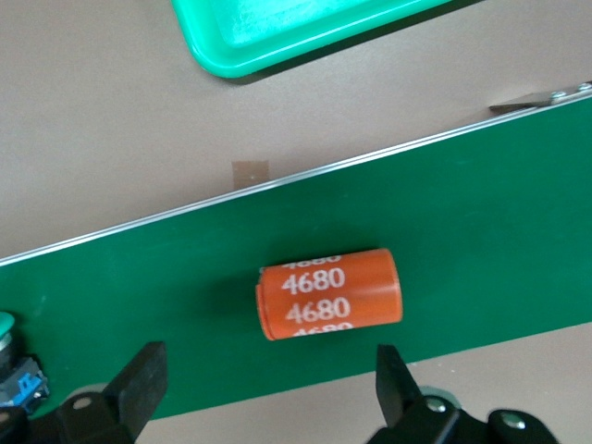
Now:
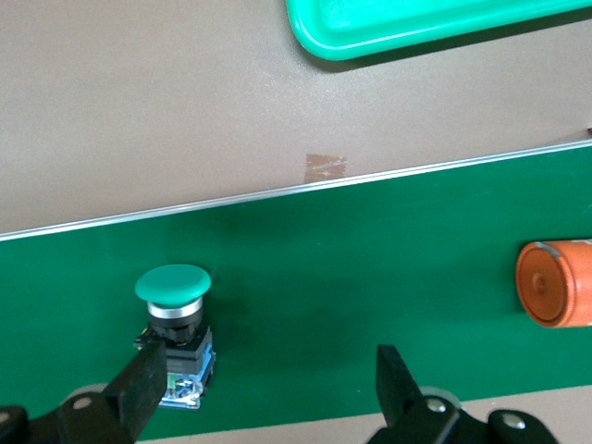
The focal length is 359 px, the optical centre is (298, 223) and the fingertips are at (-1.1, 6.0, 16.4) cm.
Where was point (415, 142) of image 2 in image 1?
[330, 139]
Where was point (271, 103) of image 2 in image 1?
[191, 120]
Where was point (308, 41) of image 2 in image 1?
[207, 63]
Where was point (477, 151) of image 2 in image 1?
[389, 140]
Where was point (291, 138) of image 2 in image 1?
[216, 149]
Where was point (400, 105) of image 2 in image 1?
[309, 107]
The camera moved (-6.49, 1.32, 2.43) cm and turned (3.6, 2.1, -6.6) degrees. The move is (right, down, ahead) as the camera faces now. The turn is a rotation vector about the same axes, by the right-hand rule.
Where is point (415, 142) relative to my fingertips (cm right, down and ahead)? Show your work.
In image 1: (330, 139)
Lens distortion: small
With the camera's turn undone = (330, 139) rotated by (-3.6, -2.1, 6.6) degrees = (324, 166)
Disparity in x = 324 − 415 = -91 px
Pixels from centre = 324 − 298 = 26 px
Depth = (focal length × move right − pixels from centre × move ahead) / disparity = (359 × (-6.49) − 26 × 2.43) / (-91) = (-2329.91 − 63.18) / (-91) = -2393.09 / (-91) = 26.3 cm
Right of the camera = (x − centre x) × depth / focal length = (415 − 298) × 26.3 / 359 = 8.6 cm
Down from the camera = (y − centre y) × depth / focal length = (142 − 223) × 26.3 / 359 = -5.9 cm
Offset = (right, down, depth) − fingertips = (8.6, -5.9, 26.3) − (-1.1, 6.0, 16.4) = (9.7, -11.9, 9.9) cm
Between the fingers? no
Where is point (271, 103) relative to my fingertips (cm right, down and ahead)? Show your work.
In image 1: (191, 120)
Lens distortion: small
With the camera's turn undone = (191, 120) rotated by (-3.6, -2.1, 6.6) degrees = (190, 131)
Disparity in x = 190 − 271 = -81 px
Pixels from centre = 190 − 298 = -108 px
Depth = (focal length × move right − pixels from centre × move ahead) / disparity = (359 × (-6.49) − (-108) × 2.43) / (-81) = (-2329.91 − (-262.44)) / (-81) = -2067.47 / (-81) = 25.5 cm
Right of the camera = (x − centre x) × depth / focal length = (271 − 298) × 25.5 / 359 = -1.9 cm
Down from the camera = (y − centre y) × depth / focal length = (103 − 223) × 25.5 / 359 = -8.5 cm
Offset = (right, down, depth) − fingertips = (-1.9, -8.5, 25.5) − (-1.1, 6.0, 16.4) = (-0.8, -14.5, 9.1) cm
Between the fingers? no
